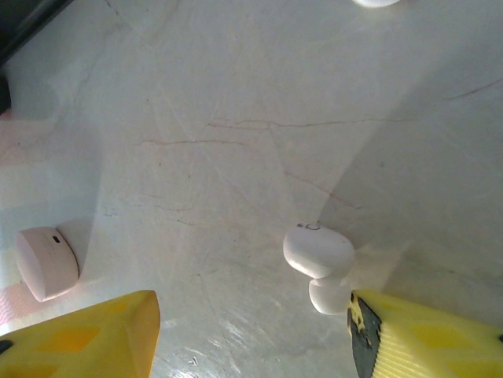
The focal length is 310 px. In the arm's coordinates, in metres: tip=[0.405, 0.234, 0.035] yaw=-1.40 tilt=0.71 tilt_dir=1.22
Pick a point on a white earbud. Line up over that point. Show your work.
White earbud: at (318, 253)
Going straight down, the gripper lands at: (289, 281)
Offset right in the picture ≈ 0.015 m
Offset up in the picture ≈ 0.016 m
Picture right, in the arm's axes = (cos(yaw), sin(yaw)) = (cos(-1.40), sin(-1.40)) = (0.170, -0.985)
Picture up, in the arm's axes = (-sin(yaw), cos(yaw)) = (0.985, 0.170)
Move = offset right × picture right + offset up × picture up = 0.015 × (0.170, -0.985) + 0.016 × (0.985, 0.170) = (0.018, -0.012) m
New position = tip + move = (0.405, 0.234) + (0.018, -0.012) = (0.423, 0.222) m
Length of the move = √(0.018² + (-0.012)²) = 0.022 m
Lined up before moving (within 0.02 m)? 0.022 ≥ 0.02, so no
